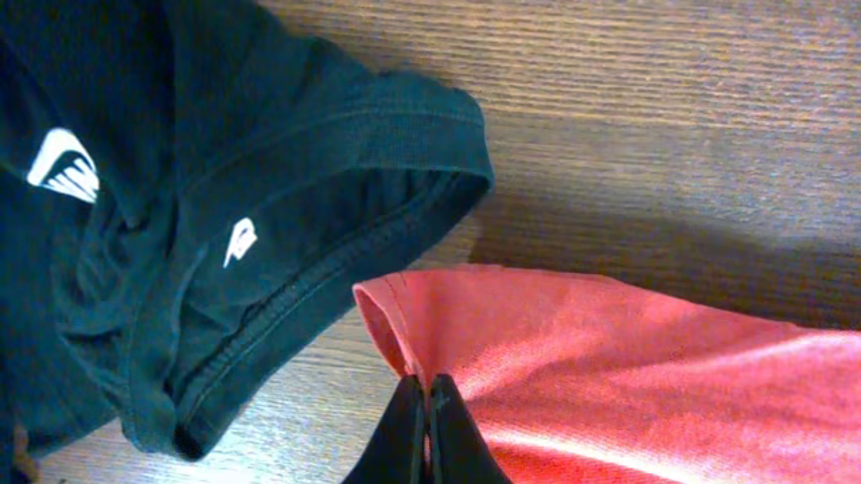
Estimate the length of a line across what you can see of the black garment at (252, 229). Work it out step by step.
Actual size ≈ 15.8 cm
Edge pixels: (34, 229), (448, 229)
Apparent size = 448 - 34 = 414 px
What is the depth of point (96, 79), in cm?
13.1
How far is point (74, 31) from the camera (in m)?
0.127
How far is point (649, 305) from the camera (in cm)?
14.6
